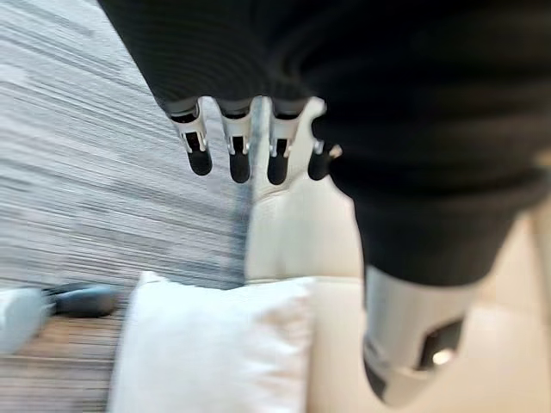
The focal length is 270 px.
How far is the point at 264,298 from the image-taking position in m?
0.362

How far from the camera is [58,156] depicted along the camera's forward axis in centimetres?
55.1

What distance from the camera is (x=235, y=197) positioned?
72.4 centimetres

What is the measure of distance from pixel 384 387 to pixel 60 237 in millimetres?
648

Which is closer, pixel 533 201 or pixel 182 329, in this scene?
pixel 533 201

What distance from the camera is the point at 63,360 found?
495 millimetres

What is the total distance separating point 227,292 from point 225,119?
1.007 feet

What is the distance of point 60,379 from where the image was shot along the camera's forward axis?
489mm

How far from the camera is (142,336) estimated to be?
0.466 metres

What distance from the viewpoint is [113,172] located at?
59.6cm

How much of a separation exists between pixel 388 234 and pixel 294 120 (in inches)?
3.92

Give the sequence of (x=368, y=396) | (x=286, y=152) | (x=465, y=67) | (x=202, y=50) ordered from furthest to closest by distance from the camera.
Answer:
(x=368, y=396)
(x=286, y=152)
(x=202, y=50)
(x=465, y=67)

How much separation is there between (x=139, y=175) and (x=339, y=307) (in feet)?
1.726

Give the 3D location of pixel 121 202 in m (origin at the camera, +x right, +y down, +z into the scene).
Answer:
(-0.350, -0.045, 0.594)

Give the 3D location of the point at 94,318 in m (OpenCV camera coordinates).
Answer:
(-0.366, 0.187, 0.529)

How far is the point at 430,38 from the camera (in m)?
0.041

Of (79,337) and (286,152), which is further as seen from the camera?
(79,337)

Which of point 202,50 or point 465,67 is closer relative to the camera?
point 465,67

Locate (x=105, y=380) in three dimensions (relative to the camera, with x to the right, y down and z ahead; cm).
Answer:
(-33.9, 30.3, 52.0)

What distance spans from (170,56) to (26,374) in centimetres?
65.5

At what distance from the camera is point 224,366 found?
34.2 cm

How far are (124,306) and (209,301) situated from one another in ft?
0.898

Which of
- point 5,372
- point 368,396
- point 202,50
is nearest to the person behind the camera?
point 202,50
